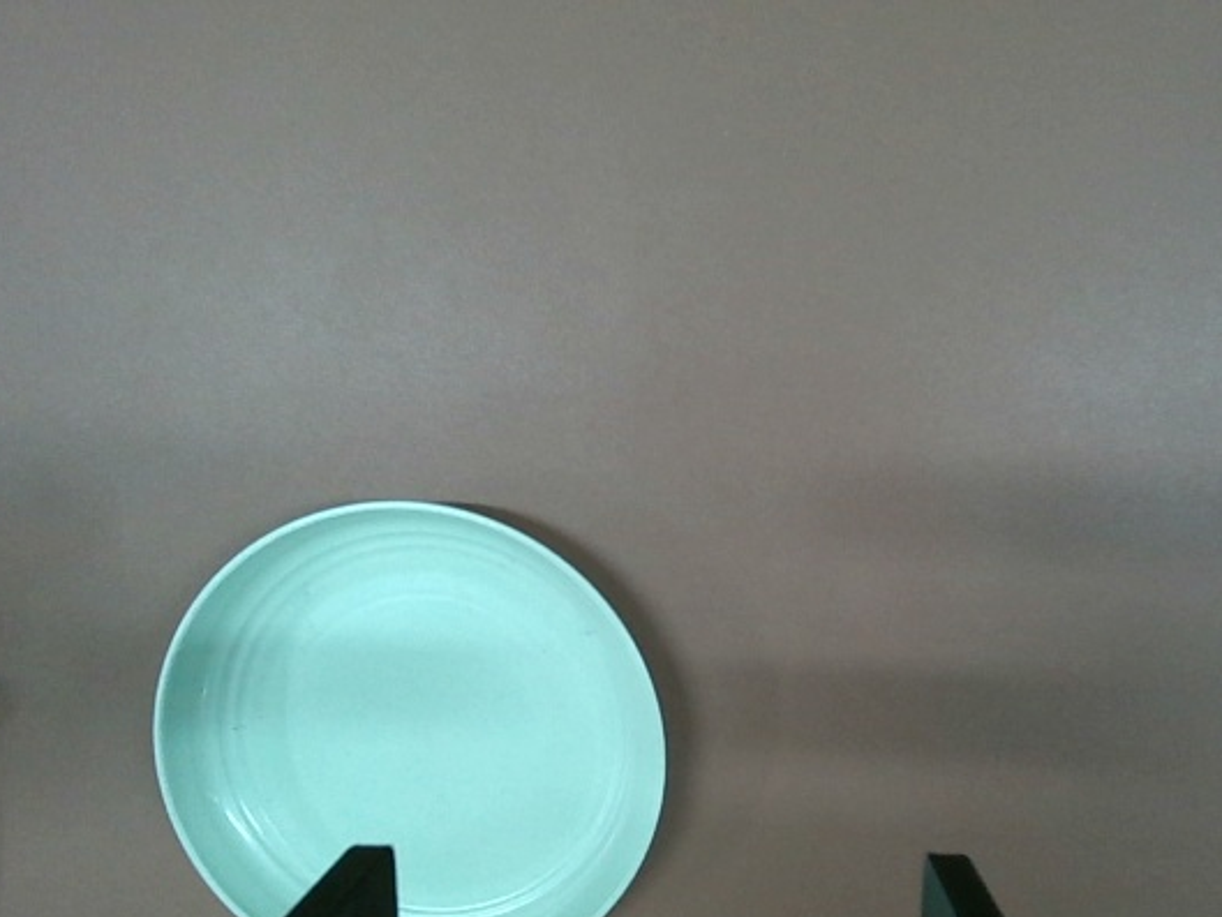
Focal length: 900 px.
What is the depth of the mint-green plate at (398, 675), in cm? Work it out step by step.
Actual span ~ 19.9 cm
Opposite edges: (172, 646), (652, 833)
Span in pixels = sqrt((652 - 172)**2 + (833 - 646)**2) = 515 px
Depth = focal length * actual span / span in pixels = 900 * 19.9 / 515 = 34.8 cm
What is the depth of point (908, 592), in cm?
36.2
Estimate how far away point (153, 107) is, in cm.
33.2
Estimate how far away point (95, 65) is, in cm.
32.9
